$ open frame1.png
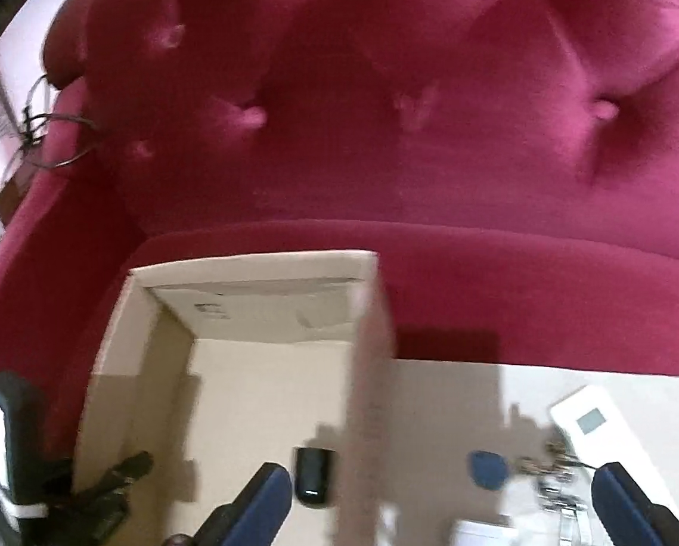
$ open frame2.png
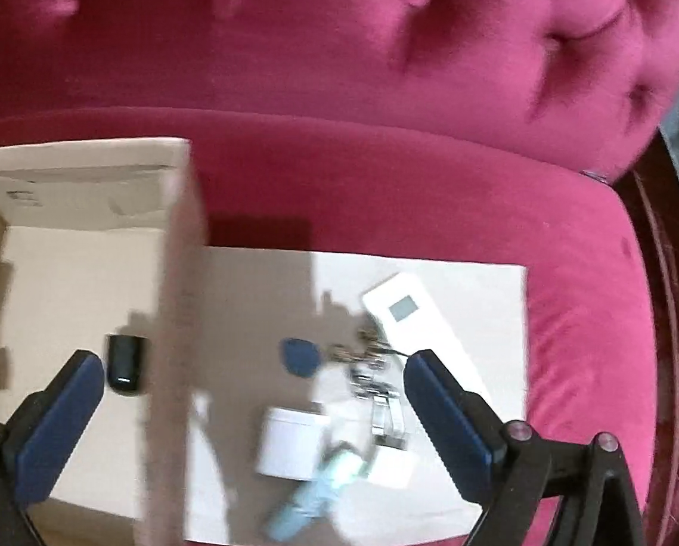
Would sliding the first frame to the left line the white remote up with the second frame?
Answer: Yes.
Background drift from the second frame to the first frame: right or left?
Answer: Right.
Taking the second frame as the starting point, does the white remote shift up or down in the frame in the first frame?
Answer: Down.
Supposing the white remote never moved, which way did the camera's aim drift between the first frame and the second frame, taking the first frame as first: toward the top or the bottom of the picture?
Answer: The bottom.
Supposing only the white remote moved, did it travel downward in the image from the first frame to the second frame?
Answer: No.
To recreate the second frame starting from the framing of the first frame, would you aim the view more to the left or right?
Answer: Right.
